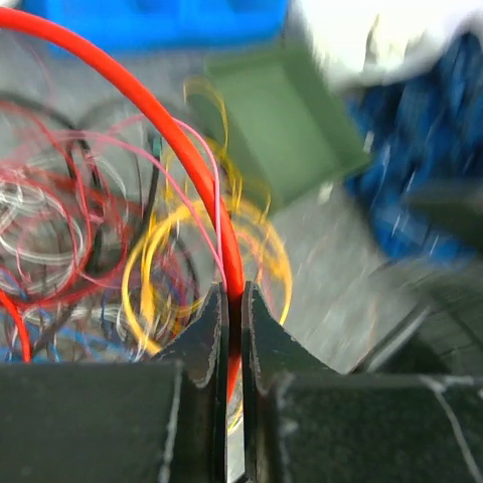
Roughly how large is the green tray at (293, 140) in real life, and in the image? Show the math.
Real size ≈ 19.6 cm
Edge pixels: (257, 52), (312, 188)
Apparent size = sqrt((312 - 257)^2 + (188 - 52)^2) = 147 px
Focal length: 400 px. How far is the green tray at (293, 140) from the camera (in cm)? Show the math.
Depth = focal length * real size / apparent size = 400 * 19.6 / 147 = 53.3 cm
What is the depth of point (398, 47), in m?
0.609
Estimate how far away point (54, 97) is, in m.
0.411
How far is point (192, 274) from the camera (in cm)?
42.1
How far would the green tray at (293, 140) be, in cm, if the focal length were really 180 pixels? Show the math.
Depth = focal length * real size / apparent size = 180 * 19.6 / 147 = 24.0 cm
